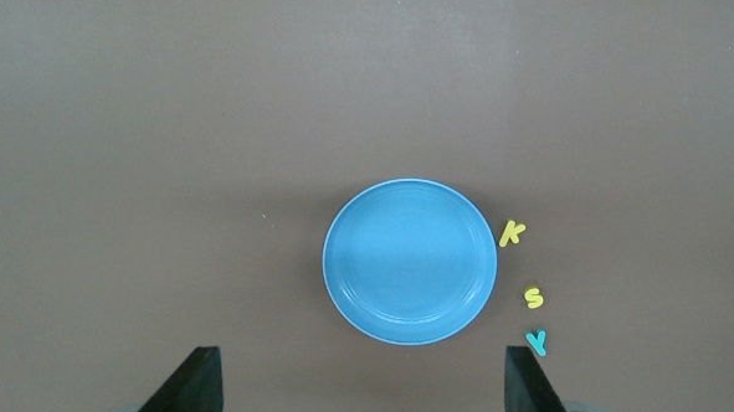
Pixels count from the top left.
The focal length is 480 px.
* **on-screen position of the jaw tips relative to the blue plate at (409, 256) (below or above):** Below.
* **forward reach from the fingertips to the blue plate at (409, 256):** 40.1 cm.
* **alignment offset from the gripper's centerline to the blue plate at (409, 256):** Right 2.6 cm; down 6.9 cm.
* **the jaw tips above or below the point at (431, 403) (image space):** Above.
